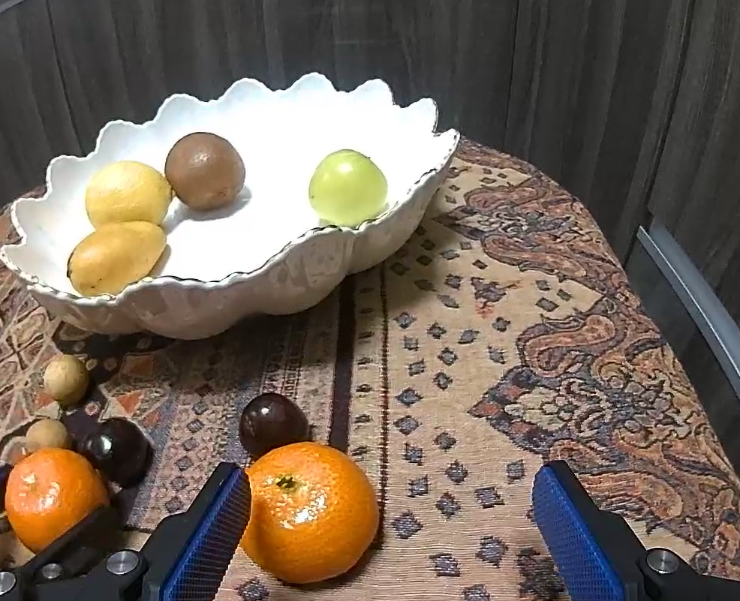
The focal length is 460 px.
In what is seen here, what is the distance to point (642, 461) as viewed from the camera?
0.528ft

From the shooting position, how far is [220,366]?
0.218 meters

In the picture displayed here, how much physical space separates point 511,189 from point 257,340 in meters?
0.228

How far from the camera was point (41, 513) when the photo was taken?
12.2 centimetres

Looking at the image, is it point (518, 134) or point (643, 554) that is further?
point (518, 134)

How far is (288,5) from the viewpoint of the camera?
621mm

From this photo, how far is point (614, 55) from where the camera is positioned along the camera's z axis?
0.431 meters

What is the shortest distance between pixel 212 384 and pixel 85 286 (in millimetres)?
92

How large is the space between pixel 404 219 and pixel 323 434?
10.2 cm

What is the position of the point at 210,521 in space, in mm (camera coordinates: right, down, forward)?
(-34, 46, 86)

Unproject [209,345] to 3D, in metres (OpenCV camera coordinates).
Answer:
(-0.083, 0.022, 0.229)

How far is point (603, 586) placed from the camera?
6.4 centimetres

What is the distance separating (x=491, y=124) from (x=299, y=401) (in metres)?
0.709

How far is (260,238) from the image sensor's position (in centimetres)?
29.0

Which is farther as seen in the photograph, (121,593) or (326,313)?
(326,313)

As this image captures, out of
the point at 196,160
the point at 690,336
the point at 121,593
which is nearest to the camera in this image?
the point at 121,593

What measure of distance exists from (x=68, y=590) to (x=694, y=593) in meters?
0.115

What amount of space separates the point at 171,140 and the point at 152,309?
24.9 centimetres

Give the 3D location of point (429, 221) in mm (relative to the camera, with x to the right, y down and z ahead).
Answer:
(39, -53, 306)

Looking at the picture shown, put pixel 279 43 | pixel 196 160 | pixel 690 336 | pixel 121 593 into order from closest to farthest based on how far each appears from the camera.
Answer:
pixel 121 593 < pixel 196 160 < pixel 690 336 < pixel 279 43

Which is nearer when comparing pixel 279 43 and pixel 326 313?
pixel 326 313

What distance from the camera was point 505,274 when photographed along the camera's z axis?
25.9cm

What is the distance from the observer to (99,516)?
13.4 cm
